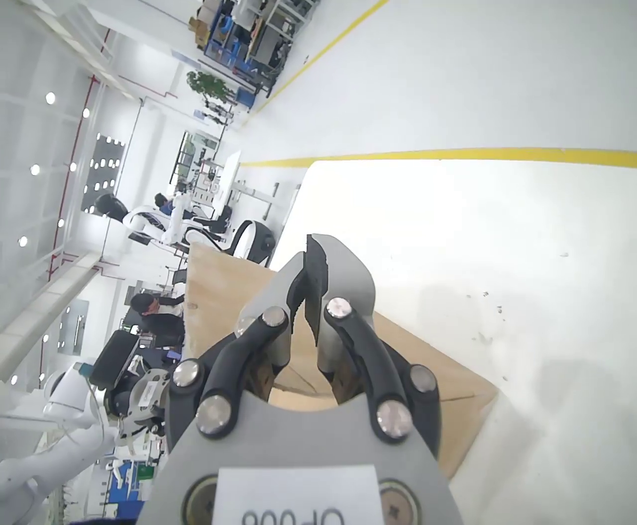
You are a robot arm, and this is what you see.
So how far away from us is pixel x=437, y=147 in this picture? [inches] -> 41.2 inches
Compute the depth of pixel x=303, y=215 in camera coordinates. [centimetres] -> 68.4 centimetres
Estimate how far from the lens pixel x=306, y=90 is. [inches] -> 109.5 inches
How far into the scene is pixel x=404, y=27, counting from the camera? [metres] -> 1.426 metres
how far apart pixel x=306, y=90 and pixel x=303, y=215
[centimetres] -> 280.8 centimetres
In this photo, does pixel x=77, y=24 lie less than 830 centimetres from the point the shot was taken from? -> yes
